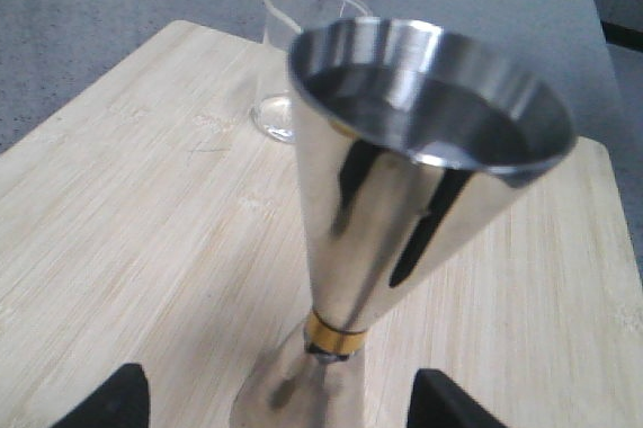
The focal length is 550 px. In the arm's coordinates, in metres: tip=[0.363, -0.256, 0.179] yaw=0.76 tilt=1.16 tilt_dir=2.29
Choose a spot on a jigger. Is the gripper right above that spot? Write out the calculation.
Jigger: pixel (423, 131)
Spot straight below the gripper: (281, 404)
Error right in the picture ≈ 0.020 m
Error up in the picture ≈ 0.030 m
Picture right, in the arm's axes = (cos(yaw), sin(yaw)) = (cos(0.76), sin(0.76)) = (0.725, 0.689)
Picture up, in the arm's axes = (-sin(yaw), cos(yaw)) = (-0.689, 0.725)
Move = error right · picture right + error up · picture up = 0.020 · (0.725, 0.689) + 0.030 · (-0.689, 0.725) = (-0.006, 0.036) m
Goal = tip + move = (0.363, -0.256) + (-0.006, 0.036) = (0.357, -0.220) m
Distance to move = √((-0.006)² + 0.036²) = 0.036 m
Lined up (within 0.02 m)? 0.036 ≥ 0.02, so no
